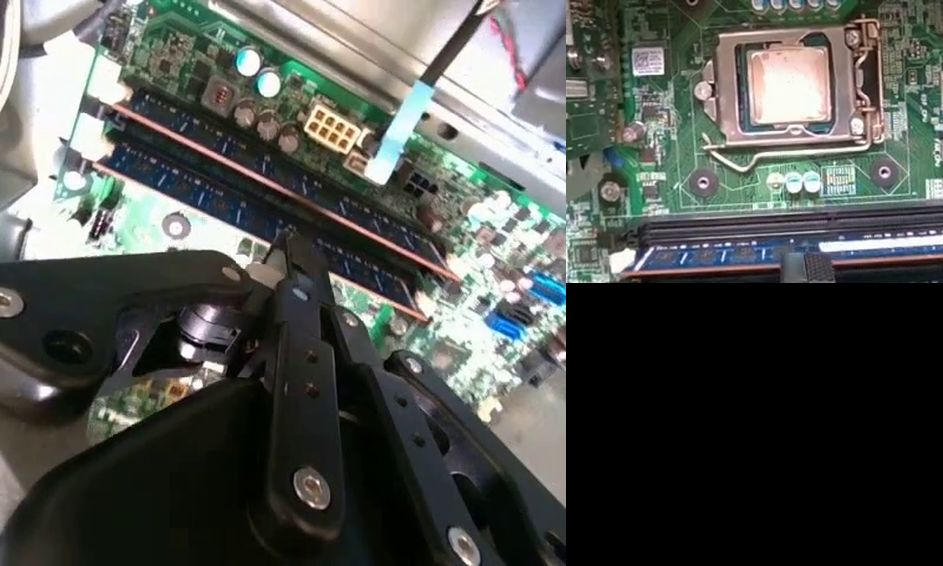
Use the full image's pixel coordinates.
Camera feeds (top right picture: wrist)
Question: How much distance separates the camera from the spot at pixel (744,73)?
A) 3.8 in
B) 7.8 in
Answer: B

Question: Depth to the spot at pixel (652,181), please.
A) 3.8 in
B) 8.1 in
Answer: B

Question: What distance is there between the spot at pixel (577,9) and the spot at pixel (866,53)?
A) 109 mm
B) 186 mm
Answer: A

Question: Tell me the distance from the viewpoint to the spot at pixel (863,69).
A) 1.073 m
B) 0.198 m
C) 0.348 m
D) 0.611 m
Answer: B

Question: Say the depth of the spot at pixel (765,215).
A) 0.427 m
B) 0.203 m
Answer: B

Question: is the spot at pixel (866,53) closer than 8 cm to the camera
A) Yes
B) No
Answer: B

